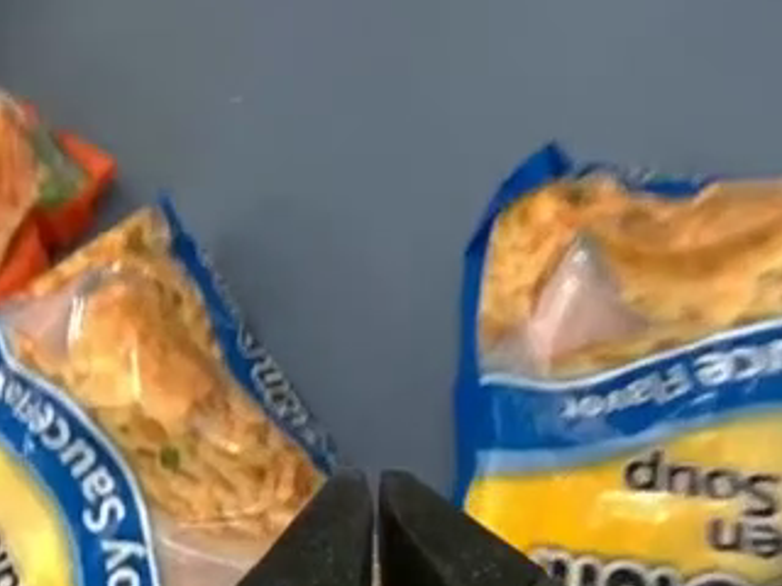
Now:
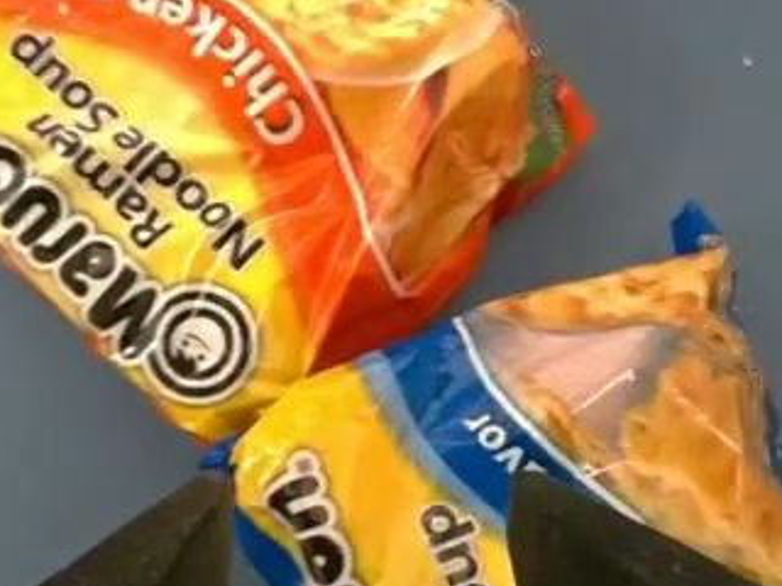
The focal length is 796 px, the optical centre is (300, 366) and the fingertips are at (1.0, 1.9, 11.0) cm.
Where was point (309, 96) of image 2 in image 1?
out of view
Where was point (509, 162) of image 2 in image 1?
[25, 197]
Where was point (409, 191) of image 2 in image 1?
out of view
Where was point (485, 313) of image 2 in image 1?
[8, 299]
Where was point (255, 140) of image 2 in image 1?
out of view
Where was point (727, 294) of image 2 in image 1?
[166, 241]
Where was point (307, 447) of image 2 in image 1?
out of view
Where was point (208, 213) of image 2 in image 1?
out of view
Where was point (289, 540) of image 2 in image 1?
out of view
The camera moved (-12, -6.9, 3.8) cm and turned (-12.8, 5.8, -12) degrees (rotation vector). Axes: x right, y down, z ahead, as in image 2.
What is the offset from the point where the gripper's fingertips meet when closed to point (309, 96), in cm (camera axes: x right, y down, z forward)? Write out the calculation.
Match in image 1: out of view, so can't triangulate
Estimated depth ≈ 14.7 cm
Right of the camera = (x - centre x) × depth / focal length = (309 - 300) × 14.7 / 796 = 0.2 cm
Down from the camera = (y - centre y) × depth / focal length = (96 - 366) × 14.7 / 796 = -5.0 cm
From the fingertips = (right, down, depth) - fingertips = (0.2, -5.0, 14.7) - (1.0, 1.9, 11.0) = (-0.8, -6.9, 3.7) cm
Would closing now pinch that exact spot? no
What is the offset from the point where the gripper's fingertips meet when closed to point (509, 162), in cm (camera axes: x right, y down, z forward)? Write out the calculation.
Match in image 1: (25, 197)
Lens distortion: small
Without the rotation = (25, 197) rotated by (12.8, -5.8, 12) degrees = (-30, -84)
Parallax in x = -30 - 509 = -539 px
Pixels from centre = -30 - 300 = -330 px
Depth = (focal length × move right - pixels from centre × move ahead) / parallax = (796 × (-12) - (-330) × 3.8) / (-539) = (-9552 - (-1254)) / (-539) = -8298 / (-539) = 15.4 cm
Right of the camera = (x - centre x) × depth / focal length = (509 - 300) × 15.4 / 796 = 4.0 cm
Down from the camera = (y - centre y) × depth / focal length = (162 - 366) × 15.4 / 796 = -3.9 cm
From the fingertips = (right, down, depth) - fingertips = (4.0, -3.9, 15.4) - (1.0, 1.9, 11.0) = (3.0, -5.8, 4.4) cm
Would closing now pinch that exact spot? no
